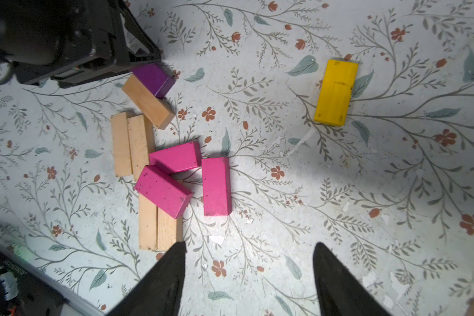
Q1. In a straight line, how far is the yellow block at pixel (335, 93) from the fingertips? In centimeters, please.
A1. 16 cm from the fingertips.

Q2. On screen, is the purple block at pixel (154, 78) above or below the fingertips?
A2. The purple block at pixel (154, 78) appears above the fingertips in the image.

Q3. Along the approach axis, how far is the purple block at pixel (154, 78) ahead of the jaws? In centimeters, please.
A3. 18 cm or so.

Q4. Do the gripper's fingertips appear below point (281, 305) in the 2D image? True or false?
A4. False.

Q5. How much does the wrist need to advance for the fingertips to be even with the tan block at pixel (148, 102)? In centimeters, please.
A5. Approximately 17 cm.

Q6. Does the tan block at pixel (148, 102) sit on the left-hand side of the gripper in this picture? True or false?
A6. True

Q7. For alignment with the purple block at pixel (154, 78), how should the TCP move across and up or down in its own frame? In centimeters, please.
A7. Go 12 cm left and 5 cm up.

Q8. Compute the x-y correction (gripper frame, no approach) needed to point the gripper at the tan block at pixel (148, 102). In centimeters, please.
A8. You'd move 13 cm left and 3 cm up.

